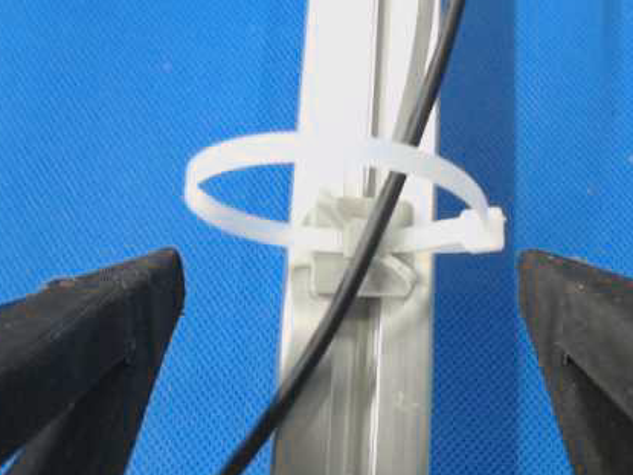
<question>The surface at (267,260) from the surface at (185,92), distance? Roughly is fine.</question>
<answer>Around 5cm.</answer>
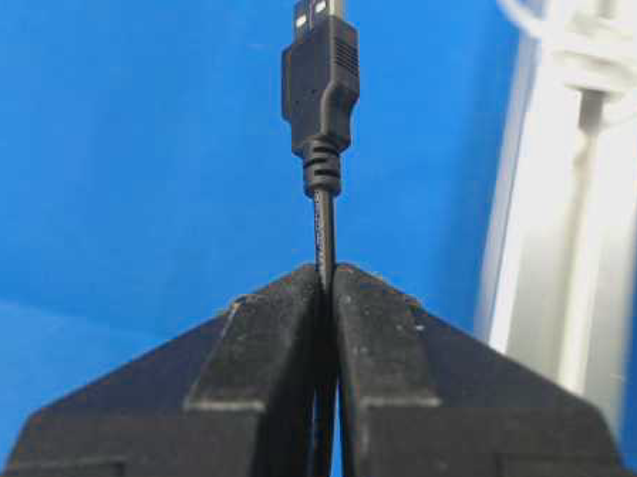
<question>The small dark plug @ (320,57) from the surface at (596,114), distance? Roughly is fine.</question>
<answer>Around 9cm.</answer>
